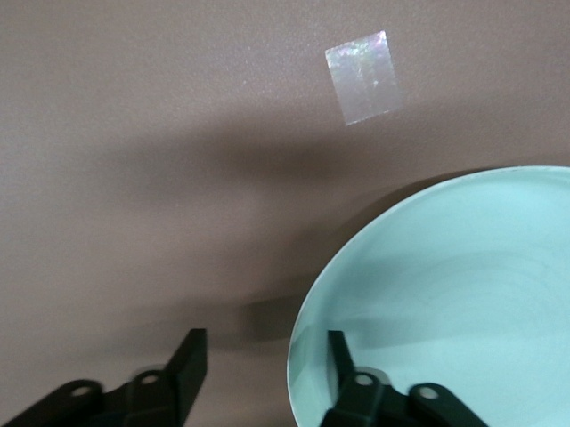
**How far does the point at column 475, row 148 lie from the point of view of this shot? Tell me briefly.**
Estimated at 14.0 cm.

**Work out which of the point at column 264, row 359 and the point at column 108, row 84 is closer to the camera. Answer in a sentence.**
The point at column 108, row 84 is in front.

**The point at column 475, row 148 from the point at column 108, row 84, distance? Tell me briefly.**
Close to 15.0 cm.

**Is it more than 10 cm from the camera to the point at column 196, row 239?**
Yep

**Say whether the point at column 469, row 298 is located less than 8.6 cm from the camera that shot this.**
Nope

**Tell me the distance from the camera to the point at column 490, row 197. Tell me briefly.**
Looks like 14.3 cm.

